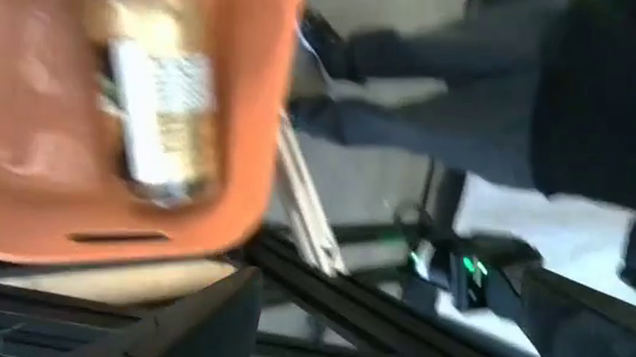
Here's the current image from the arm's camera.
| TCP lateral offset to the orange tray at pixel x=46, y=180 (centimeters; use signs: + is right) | -18.3 |
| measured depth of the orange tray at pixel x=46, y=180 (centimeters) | 21.1 |
